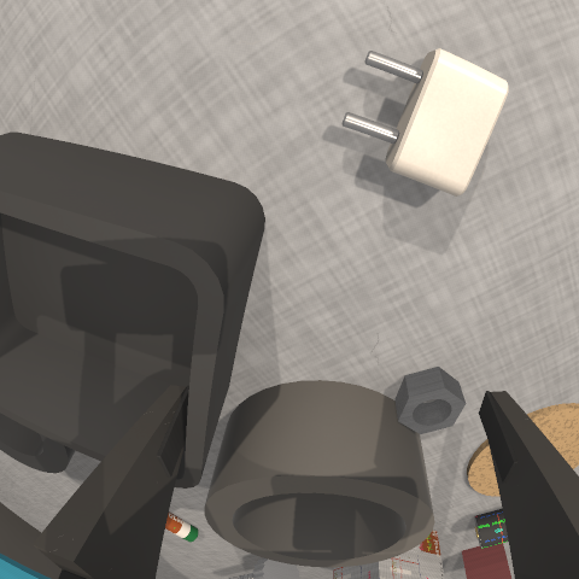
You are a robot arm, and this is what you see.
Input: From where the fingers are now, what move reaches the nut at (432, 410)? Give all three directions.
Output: Right by 42 mm, down by 30 mm and forward by 25 mm
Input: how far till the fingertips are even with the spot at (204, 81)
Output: About 26 mm
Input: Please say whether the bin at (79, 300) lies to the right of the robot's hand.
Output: No
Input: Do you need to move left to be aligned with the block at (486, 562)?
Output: No
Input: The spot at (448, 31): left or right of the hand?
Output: Right
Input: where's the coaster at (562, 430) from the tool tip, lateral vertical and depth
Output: Right by 123 mm, down by 58 mm and forward by 27 mm
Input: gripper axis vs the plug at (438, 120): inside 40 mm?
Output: No
